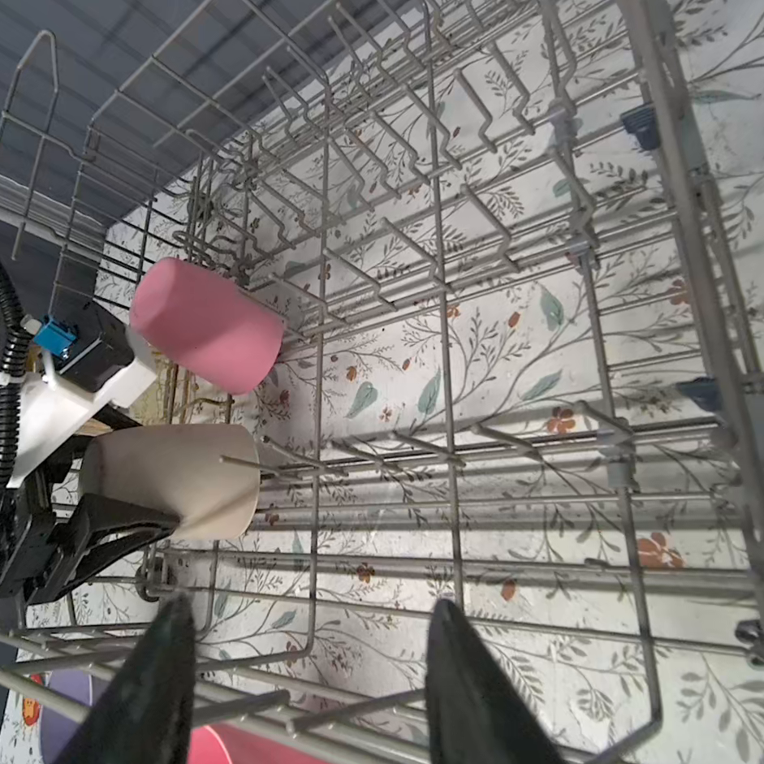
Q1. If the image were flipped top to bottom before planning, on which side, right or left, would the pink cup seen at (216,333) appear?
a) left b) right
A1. a

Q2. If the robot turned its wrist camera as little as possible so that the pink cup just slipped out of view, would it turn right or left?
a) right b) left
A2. a

